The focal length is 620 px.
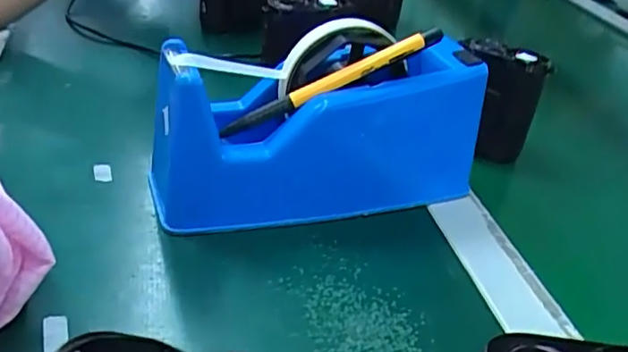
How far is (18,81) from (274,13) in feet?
0.699

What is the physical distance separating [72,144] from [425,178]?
264 millimetres

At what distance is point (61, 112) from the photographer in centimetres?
48.0

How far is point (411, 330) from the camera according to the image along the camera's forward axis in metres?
0.316

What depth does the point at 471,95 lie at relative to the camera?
393 mm

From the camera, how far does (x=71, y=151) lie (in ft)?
1.547

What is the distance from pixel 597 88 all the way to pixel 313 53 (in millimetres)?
799

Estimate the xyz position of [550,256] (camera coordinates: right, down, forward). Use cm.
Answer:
(23.0, 7.9, 59.9)

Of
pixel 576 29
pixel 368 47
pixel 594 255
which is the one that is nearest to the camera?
pixel 368 47

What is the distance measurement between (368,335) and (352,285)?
3.7 centimetres

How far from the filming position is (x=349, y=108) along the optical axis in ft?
1.180

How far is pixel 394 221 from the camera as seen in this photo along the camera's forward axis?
0.400m

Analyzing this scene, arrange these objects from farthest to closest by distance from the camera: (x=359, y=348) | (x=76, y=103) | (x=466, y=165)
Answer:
1. (x=76, y=103)
2. (x=466, y=165)
3. (x=359, y=348)

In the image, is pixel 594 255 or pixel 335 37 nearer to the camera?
pixel 335 37

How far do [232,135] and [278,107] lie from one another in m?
0.032

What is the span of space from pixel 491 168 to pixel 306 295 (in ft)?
0.751

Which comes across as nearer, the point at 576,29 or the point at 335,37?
the point at 335,37

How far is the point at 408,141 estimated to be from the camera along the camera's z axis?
1.295 feet

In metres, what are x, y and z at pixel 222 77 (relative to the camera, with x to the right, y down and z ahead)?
(-0.054, -0.058, 0.361)

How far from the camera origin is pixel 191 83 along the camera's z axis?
0.317 metres

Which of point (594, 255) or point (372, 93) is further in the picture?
point (594, 255)

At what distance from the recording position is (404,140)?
1.292ft

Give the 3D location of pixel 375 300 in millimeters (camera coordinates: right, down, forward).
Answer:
(33, 67, 331)
